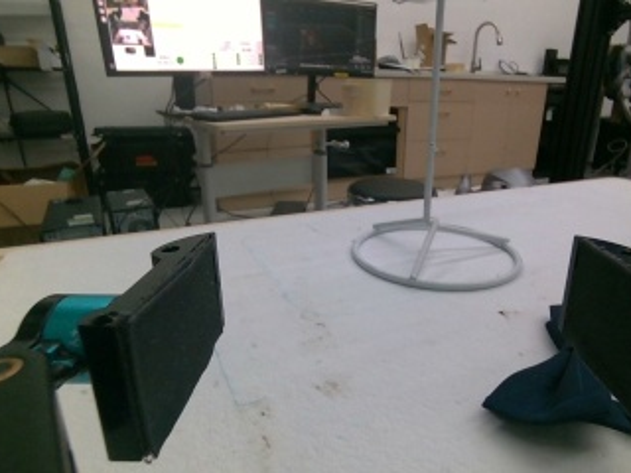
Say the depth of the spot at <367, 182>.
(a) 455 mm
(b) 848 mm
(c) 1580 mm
c
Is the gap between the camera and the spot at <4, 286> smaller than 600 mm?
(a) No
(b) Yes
b
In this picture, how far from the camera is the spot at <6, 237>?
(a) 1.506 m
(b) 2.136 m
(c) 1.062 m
b
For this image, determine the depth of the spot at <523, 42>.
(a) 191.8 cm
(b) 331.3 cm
b
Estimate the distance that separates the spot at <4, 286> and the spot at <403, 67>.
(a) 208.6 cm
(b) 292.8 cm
b
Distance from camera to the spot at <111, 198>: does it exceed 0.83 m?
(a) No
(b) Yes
b
